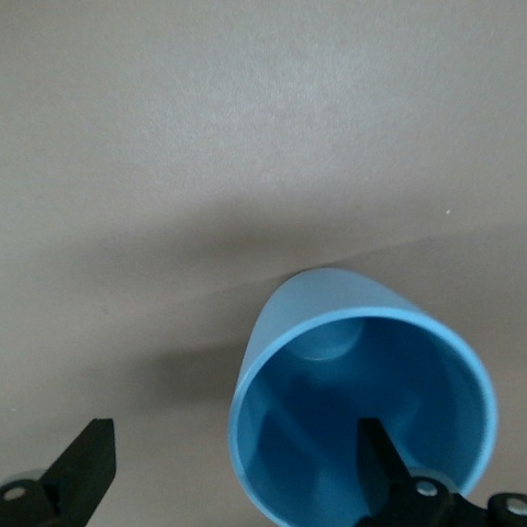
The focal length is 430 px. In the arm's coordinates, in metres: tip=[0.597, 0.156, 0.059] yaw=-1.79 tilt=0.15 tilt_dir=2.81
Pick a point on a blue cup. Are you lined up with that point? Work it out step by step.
Blue cup: at (342, 351)
Spot straight below the gripper: (236, 429)
Error right in the image ≈ 0.051 m
Error up in the image ≈ 0.001 m
Image right, in the arm's axes = (cos(yaw), sin(yaw)) = (cos(-1.79), sin(-1.79)) = (-0.217, -0.976)
Image up, in the arm's axes = (-sin(yaw), cos(yaw)) = (0.976, -0.217)
Move = error right · image right + error up · image up = 0.051 · (-0.217, -0.976) + 0.001 · (0.976, -0.217) = (-0.010, -0.050) m
New position = tip + move = (0.597, 0.156) + (-0.010, -0.050) = (0.587, 0.106) m
Distance to move = √((-0.010)² + (-0.050)²) = 0.051 m
Lined up (within 0.02 m)? 0.051 ≥ 0.02, so no
